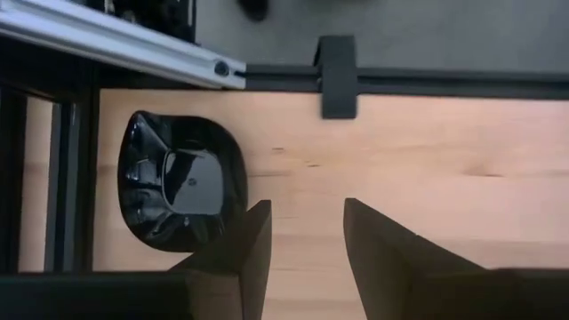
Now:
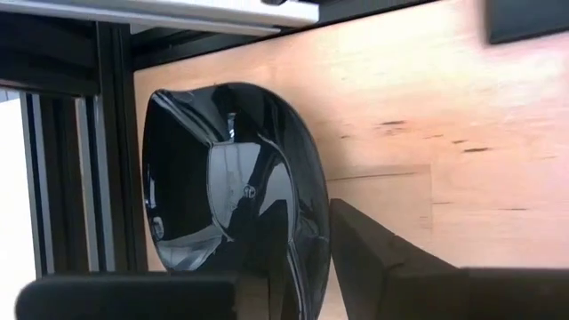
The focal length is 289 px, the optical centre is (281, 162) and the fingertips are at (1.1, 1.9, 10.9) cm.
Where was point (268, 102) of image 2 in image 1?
[217, 130]
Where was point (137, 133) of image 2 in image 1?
[100, 135]
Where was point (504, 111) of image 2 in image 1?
[327, 149]
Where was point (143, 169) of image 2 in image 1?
[120, 163]
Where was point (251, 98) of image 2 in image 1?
[204, 126]
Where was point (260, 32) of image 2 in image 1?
[208, 86]
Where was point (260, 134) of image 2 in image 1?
[206, 148]
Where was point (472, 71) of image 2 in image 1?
[315, 129]
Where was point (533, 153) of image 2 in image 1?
[337, 170]
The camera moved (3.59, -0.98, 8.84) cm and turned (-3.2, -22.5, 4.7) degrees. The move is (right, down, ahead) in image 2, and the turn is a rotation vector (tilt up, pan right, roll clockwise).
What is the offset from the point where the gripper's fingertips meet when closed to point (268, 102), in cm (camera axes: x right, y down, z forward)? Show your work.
Same point in image 1: (217, 130)
Lens distortion: small
With the camera's turn undone = (217, 130) rotated by (3.2, 22.5, -4.7) degrees = (329, 114)
Shift in x = 329 - 268 = 61 px
Pixels from centre = 329 - 281 = 48 px
Depth = (focal length × move right - pixels from centre × move ahead) / shift = (289 × 3.59 - 48 × 8.84) / 61 = (1037.51 - 424.32) / 61 = 613.19 / 61 = 10.1 cm
Right of the camera = (x - centre x) × depth / focal length = (268 - 281) × 10.1 / 289 = -0.5 cm
Down from the camera = (y - centre y) × depth / focal length = (102 - 162) × 10.1 / 289 = -2.1 cm
From the fingertips = (right, down, depth) - fingertips = (-0.5, -2.1, 10.1) - (1.1, 1.9, 10.9) = (-1.6, -4.0, -0.8) cm
Would closing now pinch that exact spot? no
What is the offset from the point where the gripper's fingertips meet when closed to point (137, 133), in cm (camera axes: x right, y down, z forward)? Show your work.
Same point in image 1: (100, 135)
Lens distortion: small
With the camera's turn undone = (100, 135) rotated by (3.2, 22.5, -4.7) degrees = (230, 132)
Shift in x = 230 - 137 = 93 px
Pixels from centre = 230 - 281 = -51 px
Depth = (focal length × move right - pixels from centre × move ahead) / shift = (289 × 3.59 - (-51) × 8.84) / 93 = (1037.51 - (-450.84)) / 93 = 1488.35 / 93 = 16.0 cm
Right of the camera = (x - centre x) × depth / focal length = (137 - 281) × 16.0 / 289 = -8.0 cm
Down from the camera = (y - centre y) × depth / focal length = (133 - 162) × 16.0 / 289 = -1.6 cm
From the fingertips = (right, down, depth) - fingertips = (-8.0, -1.6, 16.0) - (1.1, 1.9, 10.9) = (-9.1, -3.5, 5.1) cm
Would closing now pinch that exact spot? no
